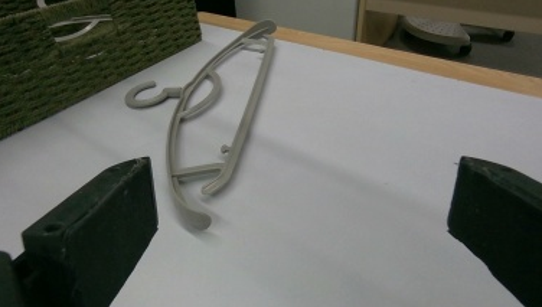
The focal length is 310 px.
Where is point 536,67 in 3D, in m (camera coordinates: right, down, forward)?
(1.265, -0.412, 1.464)

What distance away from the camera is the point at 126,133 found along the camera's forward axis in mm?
372

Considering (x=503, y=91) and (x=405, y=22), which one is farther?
(x=405, y=22)

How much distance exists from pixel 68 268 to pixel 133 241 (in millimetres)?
22

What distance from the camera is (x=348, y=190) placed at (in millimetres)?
284

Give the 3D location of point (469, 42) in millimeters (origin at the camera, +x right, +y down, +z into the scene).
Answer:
(1014, -568, 1574)

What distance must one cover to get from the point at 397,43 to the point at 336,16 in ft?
1.67

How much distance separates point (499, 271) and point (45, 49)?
479 mm

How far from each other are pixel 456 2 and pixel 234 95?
1231 millimetres

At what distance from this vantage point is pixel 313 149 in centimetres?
32.8

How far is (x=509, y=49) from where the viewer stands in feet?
5.28

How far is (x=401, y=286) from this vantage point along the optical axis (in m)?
0.22

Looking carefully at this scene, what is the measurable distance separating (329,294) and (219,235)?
9.7 centimetres

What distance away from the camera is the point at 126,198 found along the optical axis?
0.08 m

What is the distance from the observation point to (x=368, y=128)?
1.131 feet

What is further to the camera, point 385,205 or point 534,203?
point 385,205

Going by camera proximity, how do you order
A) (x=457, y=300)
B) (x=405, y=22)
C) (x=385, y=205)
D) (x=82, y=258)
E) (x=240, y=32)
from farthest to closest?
(x=405, y=22) → (x=240, y=32) → (x=385, y=205) → (x=457, y=300) → (x=82, y=258)

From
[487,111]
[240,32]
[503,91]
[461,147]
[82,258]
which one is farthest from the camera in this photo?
[240,32]

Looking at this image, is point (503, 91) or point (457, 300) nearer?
point (457, 300)

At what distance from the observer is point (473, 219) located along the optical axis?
81 mm

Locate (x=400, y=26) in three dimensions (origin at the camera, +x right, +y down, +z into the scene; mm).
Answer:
(802, -789, 1920)

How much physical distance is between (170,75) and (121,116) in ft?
0.35

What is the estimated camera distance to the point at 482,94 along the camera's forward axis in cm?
37.6
